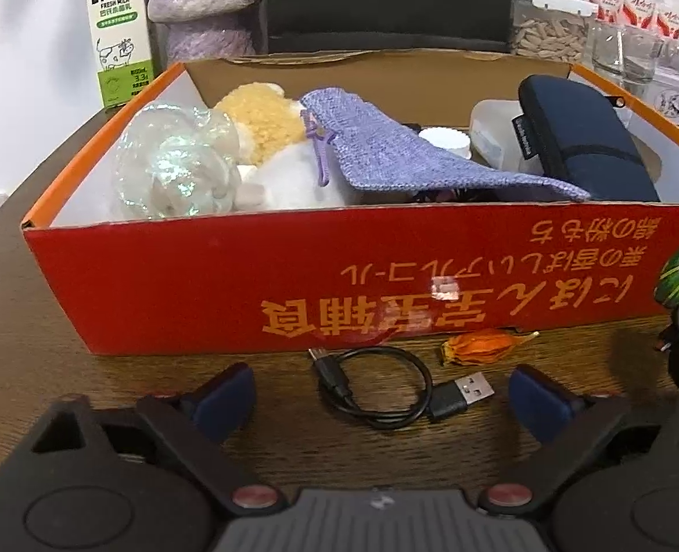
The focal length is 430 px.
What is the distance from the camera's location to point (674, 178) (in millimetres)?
202

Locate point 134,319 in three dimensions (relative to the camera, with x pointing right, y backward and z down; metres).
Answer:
(-0.082, -0.159, 0.018)

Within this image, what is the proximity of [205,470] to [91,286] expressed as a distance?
10.9 cm

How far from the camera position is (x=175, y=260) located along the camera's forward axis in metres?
0.14

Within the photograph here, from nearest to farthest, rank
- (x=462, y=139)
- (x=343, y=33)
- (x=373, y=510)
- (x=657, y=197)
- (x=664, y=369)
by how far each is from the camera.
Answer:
(x=373, y=510)
(x=664, y=369)
(x=657, y=197)
(x=462, y=139)
(x=343, y=33)

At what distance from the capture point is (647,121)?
0.22 metres

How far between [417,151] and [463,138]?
0.09m

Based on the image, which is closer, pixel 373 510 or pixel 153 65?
pixel 373 510

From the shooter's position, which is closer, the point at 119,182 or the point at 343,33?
the point at 119,182

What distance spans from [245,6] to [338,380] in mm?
421

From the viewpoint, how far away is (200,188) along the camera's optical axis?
15.7cm

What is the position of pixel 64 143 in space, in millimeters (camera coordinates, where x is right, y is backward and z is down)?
(-306, -392, -140)

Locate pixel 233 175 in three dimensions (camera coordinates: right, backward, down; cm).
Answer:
(-4.4, -17.2, -4.1)

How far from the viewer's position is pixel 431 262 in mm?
143

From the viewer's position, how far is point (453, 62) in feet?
1.01

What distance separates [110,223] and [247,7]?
400mm

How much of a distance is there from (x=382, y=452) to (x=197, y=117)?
0.479 feet

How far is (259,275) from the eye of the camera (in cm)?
14.5

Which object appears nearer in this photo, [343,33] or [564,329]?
[564,329]

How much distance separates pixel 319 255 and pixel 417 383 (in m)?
0.07

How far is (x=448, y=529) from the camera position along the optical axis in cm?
5.2

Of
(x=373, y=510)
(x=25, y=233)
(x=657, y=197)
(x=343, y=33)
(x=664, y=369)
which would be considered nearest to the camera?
(x=373, y=510)

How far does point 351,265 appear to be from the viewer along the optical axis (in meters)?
0.14
